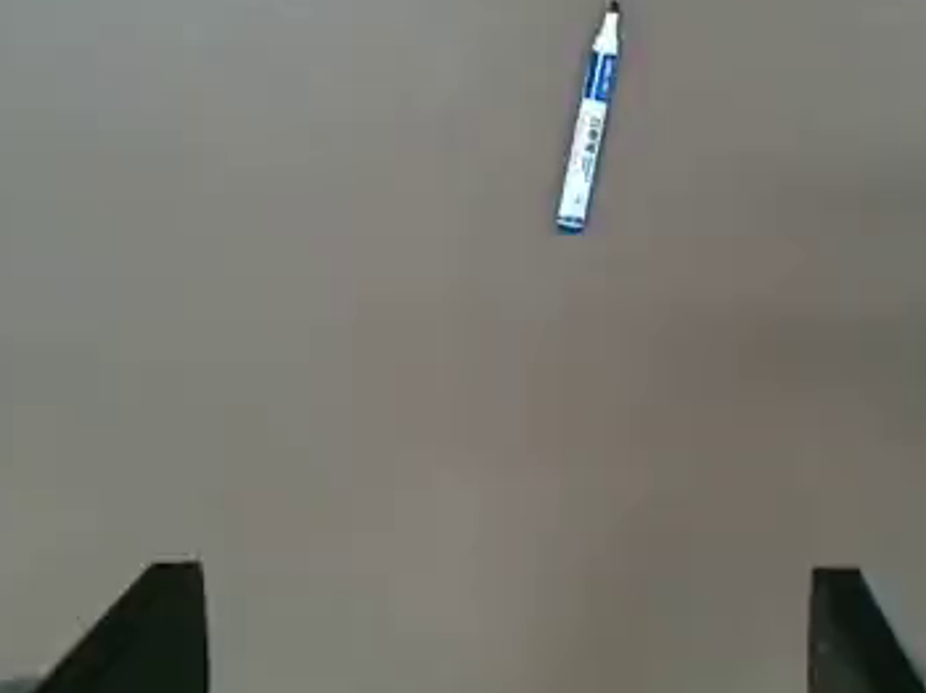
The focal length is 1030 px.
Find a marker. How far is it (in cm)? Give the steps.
Pixel: (601, 64)
Edges: (568, 232), (616, 4)
Apparent size = √((616 − 568)² + (232 − 4)²) = 233 px
True size ≈ 13.6 cm
Depth = focal length × true size / apparent size = 1030 × 13.6 / 233 = 60.1 cm
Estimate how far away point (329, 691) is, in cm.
68.0
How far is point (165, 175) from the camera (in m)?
0.621
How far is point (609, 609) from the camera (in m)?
0.665
